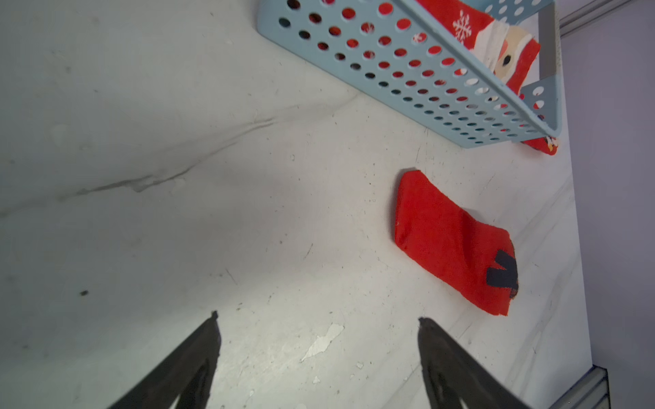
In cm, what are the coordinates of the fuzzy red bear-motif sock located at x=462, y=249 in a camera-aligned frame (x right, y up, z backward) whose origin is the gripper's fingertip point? (15.6, 0.1, -16.1)
